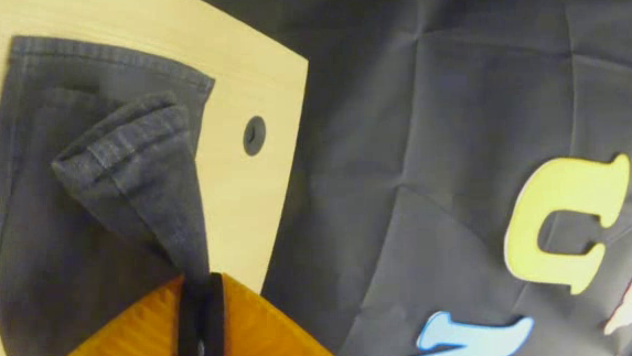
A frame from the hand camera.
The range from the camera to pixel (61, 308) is 223 mm.
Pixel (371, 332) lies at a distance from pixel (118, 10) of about 869 mm.
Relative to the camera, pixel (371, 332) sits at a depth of 786 mm.
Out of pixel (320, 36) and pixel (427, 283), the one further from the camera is pixel (320, 36).
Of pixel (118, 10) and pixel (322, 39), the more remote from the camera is pixel (322, 39).
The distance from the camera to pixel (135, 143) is 152 mm.
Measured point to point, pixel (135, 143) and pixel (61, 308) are 204 mm apart.
